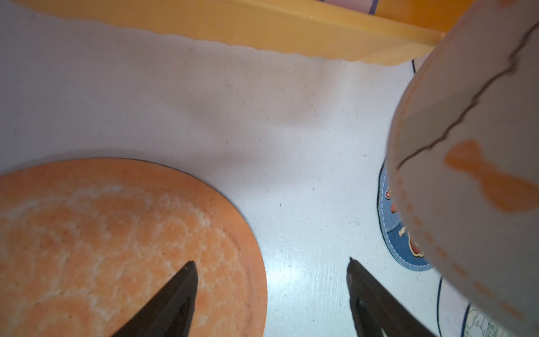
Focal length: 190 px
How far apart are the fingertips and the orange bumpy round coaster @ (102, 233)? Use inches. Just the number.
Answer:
4.2
